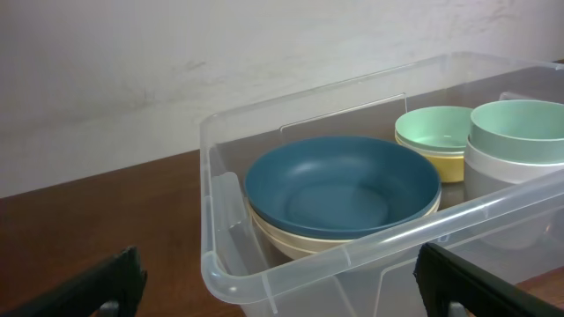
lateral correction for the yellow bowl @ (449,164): right
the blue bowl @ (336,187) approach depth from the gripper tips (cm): 25
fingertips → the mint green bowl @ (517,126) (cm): 28
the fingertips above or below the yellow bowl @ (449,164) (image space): below
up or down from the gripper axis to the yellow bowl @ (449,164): down
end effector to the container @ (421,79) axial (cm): 35
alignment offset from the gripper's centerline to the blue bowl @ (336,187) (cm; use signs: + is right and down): 7, 12
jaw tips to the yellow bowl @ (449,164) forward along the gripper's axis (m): 0.23
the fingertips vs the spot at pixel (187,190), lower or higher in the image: lower
